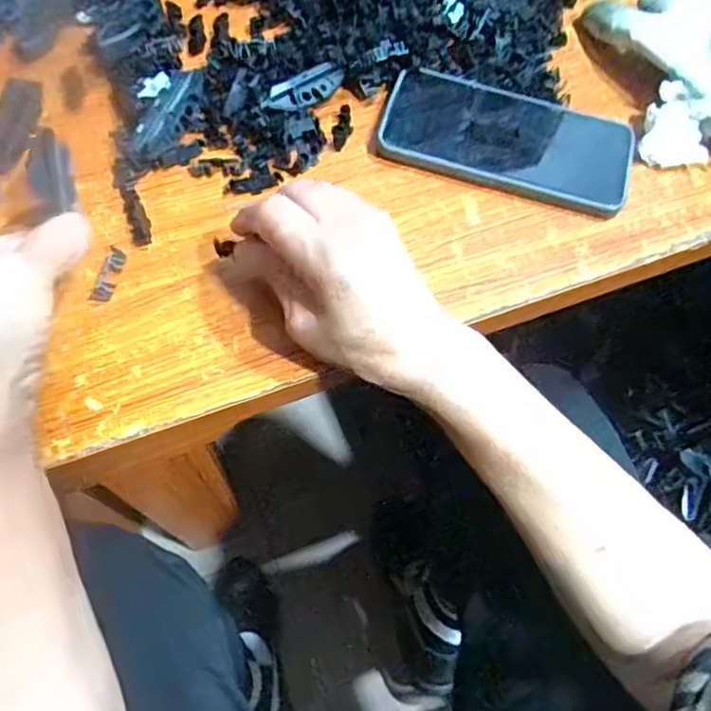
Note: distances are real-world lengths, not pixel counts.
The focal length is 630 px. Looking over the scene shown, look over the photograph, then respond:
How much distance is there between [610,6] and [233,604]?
752 mm

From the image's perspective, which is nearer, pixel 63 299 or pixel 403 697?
pixel 63 299

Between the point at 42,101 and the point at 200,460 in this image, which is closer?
the point at 42,101

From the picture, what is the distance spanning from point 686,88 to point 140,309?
0.382 m

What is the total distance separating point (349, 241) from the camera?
0.310 metres

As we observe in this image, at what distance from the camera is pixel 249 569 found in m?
0.821

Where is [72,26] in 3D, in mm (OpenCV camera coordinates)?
(-204, -237, 452)

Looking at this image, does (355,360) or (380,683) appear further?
(380,683)

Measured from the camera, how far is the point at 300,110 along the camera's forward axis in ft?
1.356

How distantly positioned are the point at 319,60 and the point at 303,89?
0.085 feet

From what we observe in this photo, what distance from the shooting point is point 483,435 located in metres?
0.322

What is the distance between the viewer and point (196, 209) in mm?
392

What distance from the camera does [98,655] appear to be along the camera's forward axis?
28.1cm

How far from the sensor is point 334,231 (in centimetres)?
30.6

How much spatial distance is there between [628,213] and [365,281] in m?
0.206

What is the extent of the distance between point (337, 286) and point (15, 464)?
6.22 inches

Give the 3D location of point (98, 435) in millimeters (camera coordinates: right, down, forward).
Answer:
(-135, 42, 328)

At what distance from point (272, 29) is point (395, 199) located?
0.168 m

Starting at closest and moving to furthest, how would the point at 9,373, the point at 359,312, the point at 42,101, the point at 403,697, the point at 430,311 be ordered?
the point at 9,373
the point at 359,312
the point at 430,311
the point at 42,101
the point at 403,697

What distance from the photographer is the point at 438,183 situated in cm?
40.7

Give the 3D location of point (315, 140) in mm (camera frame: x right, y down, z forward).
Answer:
(-27, -142, 415)

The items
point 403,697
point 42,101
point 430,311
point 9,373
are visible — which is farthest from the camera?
point 403,697

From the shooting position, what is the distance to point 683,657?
0.997 feet
